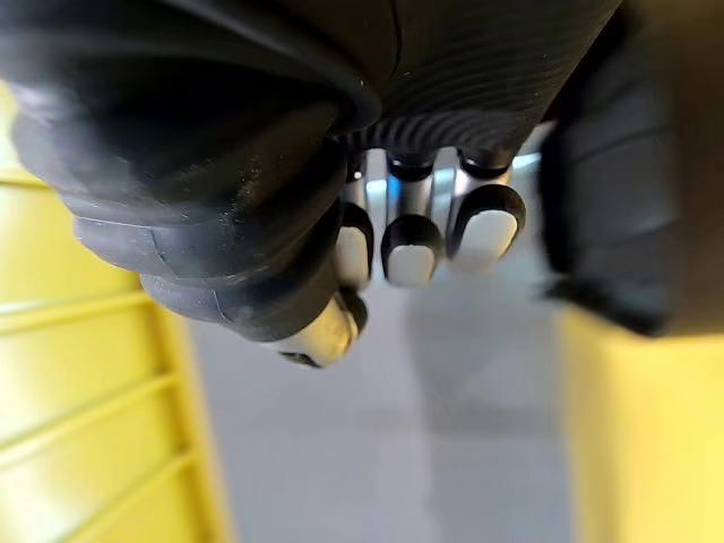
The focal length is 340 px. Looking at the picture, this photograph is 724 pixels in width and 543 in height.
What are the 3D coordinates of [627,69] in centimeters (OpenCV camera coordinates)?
(12.6, -9.9, 15.4)

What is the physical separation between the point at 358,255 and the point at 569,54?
7.0 cm

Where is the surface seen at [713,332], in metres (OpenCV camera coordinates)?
(0.184, 0.024, 0.170)

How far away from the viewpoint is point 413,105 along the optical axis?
0.075 meters

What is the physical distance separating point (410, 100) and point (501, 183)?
0.050m

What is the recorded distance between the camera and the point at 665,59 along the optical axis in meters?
0.142

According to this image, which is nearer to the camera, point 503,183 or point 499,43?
point 499,43

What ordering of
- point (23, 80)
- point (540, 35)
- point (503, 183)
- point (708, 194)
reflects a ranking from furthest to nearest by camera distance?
point (708, 194), point (503, 183), point (540, 35), point (23, 80)

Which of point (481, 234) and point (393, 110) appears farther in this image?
point (481, 234)

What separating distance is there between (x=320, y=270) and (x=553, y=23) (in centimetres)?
6.4

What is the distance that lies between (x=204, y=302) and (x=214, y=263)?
0.045 ft

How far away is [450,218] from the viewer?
11.9 centimetres

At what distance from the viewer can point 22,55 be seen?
0.119 feet

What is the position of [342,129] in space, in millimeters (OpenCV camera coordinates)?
(-2, -32, 69)

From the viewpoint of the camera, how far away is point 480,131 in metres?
0.085

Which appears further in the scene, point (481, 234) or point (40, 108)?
point (481, 234)

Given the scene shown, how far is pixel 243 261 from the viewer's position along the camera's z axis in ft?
0.215

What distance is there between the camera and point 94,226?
61 millimetres

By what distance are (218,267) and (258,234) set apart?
0.036 feet

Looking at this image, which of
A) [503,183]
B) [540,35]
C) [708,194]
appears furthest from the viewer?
[708,194]

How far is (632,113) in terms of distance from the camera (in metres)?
0.158

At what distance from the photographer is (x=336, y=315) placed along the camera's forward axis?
0.098m

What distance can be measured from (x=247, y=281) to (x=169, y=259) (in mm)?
15
